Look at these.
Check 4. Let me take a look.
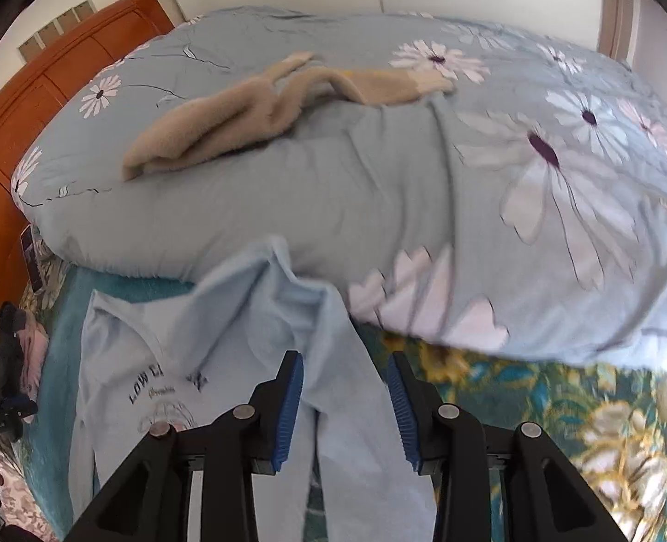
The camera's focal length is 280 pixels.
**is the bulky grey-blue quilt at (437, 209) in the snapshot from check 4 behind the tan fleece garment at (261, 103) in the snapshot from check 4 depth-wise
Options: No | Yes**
No

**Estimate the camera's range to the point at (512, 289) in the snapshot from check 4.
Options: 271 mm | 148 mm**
148 mm

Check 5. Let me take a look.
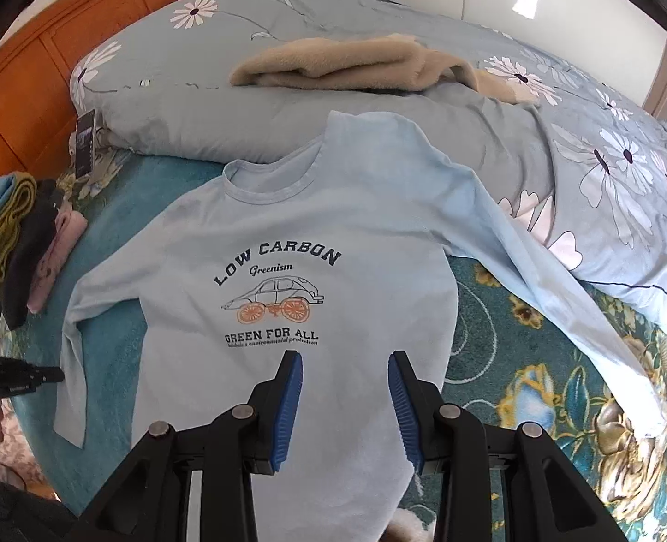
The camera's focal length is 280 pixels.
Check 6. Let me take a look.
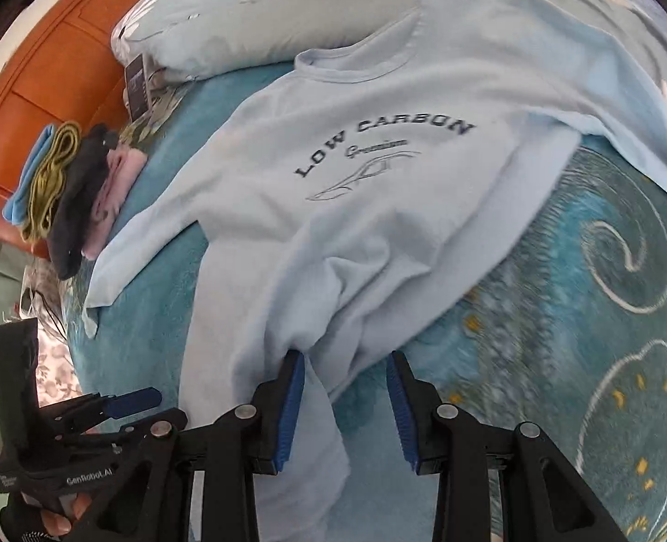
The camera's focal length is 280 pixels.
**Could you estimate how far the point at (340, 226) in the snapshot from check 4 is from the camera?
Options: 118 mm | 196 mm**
196 mm

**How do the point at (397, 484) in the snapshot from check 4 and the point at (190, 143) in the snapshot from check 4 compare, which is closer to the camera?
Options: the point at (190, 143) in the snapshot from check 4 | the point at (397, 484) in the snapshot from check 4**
the point at (397, 484) in the snapshot from check 4

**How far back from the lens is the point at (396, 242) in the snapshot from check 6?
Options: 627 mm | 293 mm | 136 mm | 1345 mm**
136 mm

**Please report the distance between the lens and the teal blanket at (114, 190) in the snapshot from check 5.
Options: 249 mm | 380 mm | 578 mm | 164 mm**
380 mm

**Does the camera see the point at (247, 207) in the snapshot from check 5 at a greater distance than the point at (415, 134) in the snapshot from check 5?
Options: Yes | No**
Yes

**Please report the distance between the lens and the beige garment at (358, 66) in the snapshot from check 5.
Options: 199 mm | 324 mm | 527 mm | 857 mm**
324 mm

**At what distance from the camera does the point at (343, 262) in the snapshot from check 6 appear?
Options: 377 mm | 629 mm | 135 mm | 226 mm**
135 mm

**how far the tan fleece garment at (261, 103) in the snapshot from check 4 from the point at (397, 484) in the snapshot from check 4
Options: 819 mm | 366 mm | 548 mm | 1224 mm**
366 mm

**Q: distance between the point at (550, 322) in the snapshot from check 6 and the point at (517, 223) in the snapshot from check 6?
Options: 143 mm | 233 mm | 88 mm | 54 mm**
54 mm

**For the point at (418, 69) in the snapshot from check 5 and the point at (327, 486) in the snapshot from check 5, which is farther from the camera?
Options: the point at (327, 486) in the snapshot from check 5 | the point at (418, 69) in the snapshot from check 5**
the point at (418, 69) in the snapshot from check 5

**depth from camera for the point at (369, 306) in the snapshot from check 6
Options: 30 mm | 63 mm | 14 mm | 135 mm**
135 mm

